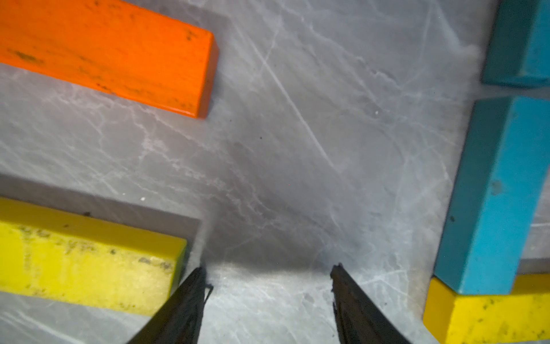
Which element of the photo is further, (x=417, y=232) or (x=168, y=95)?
(x=417, y=232)

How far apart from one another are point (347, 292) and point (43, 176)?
13.9 cm

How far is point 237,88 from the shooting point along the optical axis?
8.6 centimetres

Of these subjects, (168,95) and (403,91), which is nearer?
(168,95)

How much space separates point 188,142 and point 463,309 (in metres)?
0.159

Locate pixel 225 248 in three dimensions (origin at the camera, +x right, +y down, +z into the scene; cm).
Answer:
(-2.2, 3.8, 9.9)

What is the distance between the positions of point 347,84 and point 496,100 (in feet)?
0.219

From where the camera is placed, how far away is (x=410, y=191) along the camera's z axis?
0.103 m

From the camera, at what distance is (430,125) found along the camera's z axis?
0.319ft

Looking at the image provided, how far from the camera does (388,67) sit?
0.298ft

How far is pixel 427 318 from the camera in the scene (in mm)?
114

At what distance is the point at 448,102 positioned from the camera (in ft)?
0.315

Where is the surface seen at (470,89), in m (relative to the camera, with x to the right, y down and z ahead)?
(0.100, -0.036, 0.096)

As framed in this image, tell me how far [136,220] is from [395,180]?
0.131m

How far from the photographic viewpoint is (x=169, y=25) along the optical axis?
0.067 m

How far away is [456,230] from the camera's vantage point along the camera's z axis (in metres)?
0.100
